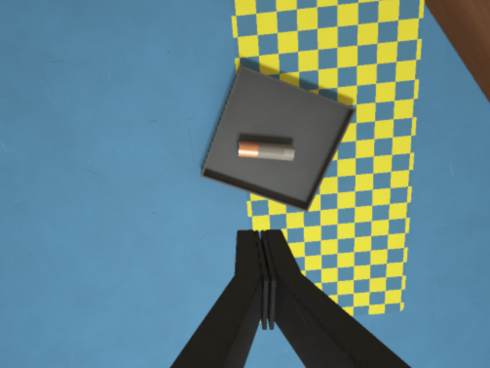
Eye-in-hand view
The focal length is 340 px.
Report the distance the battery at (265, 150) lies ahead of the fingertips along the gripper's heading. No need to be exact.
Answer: Estimated 26 cm.
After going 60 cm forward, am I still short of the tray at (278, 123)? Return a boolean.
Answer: false
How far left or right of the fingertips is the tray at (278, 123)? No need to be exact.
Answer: Roughly 5 cm right.
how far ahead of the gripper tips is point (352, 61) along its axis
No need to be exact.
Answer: About 28 cm.
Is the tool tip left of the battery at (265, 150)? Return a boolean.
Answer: true
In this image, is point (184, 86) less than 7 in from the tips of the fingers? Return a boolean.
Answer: false
